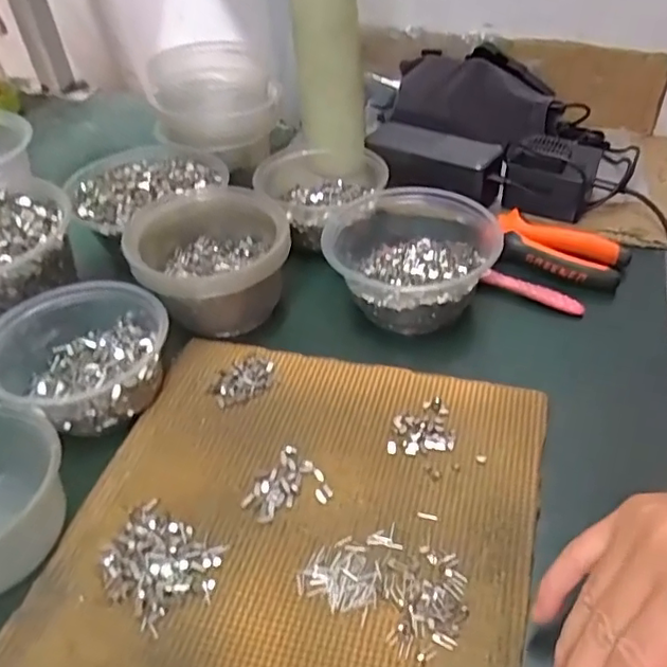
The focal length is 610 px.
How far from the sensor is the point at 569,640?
0.844ft

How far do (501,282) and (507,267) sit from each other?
0.027m

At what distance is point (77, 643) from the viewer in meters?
0.319

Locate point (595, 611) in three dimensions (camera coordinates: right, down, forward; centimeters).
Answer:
(11.4, 12.1, 24.5)

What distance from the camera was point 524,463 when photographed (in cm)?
36.6

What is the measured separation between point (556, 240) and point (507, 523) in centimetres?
29.3

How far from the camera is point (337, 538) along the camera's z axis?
0.346 m

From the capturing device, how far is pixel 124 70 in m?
0.906

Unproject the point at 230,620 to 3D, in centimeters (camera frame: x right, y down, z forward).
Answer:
(-5.2, 15.1, 31.7)

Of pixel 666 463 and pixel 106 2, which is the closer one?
pixel 666 463

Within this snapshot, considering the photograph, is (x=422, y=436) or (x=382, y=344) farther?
(x=382, y=344)

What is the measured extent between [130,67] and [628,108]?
25.56 inches

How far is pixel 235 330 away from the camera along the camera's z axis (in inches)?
19.10

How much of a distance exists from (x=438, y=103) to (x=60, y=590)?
1.873 ft

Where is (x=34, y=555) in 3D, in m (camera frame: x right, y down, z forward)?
(-0.168, 0.128, 0.364)

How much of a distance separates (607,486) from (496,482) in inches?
7.75

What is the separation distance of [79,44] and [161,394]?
24.83 inches

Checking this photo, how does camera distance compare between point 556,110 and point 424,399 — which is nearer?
point 424,399

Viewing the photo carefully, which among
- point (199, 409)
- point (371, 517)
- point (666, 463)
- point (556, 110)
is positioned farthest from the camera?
point (556, 110)

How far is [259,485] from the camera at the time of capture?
1.231ft

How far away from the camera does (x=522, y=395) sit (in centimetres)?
40.8

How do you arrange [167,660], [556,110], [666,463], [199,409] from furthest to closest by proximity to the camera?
[556,110] → [666,463] → [199,409] → [167,660]

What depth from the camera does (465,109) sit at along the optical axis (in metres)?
0.656
